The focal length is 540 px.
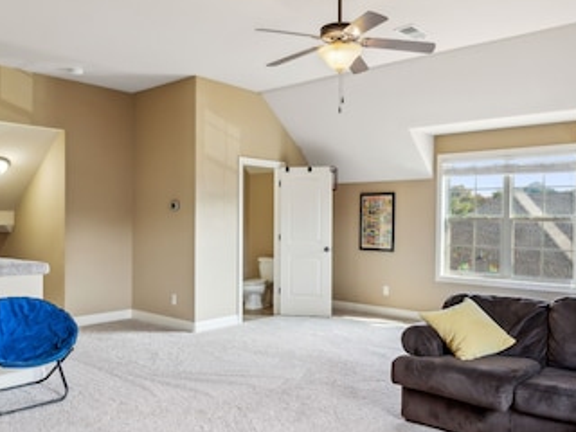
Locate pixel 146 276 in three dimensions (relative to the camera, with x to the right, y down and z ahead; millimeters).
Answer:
(-1728, 749, 6661)

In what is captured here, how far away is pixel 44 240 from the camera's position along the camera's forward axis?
21.7 feet

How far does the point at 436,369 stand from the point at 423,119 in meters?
3.66

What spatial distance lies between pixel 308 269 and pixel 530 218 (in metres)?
2.78

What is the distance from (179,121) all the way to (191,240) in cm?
139

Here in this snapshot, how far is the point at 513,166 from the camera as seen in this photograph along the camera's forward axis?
613 cm

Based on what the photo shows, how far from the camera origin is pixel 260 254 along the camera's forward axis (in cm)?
853

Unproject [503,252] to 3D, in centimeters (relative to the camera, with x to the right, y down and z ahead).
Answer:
(256, 44, 623)

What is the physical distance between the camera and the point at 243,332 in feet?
19.6

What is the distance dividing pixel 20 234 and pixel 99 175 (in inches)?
59.3

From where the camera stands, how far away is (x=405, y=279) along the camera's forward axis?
6931 millimetres

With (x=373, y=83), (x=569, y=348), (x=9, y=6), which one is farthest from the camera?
(x=373, y=83)

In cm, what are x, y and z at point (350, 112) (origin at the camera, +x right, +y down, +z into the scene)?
(76, -124, 646)

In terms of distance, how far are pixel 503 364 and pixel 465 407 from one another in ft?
1.09

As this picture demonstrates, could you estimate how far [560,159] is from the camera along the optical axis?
5754mm

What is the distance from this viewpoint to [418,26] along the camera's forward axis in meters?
4.34

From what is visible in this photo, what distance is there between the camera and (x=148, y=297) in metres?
6.62

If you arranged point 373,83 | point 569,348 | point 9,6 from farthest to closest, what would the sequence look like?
point 373,83 → point 9,6 → point 569,348

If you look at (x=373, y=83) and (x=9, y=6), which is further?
(x=373, y=83)

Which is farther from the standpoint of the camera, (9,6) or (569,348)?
(9,6)

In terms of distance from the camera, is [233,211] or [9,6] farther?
[233,211]

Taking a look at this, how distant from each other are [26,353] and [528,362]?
10.7ft

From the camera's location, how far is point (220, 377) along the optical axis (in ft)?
14.1
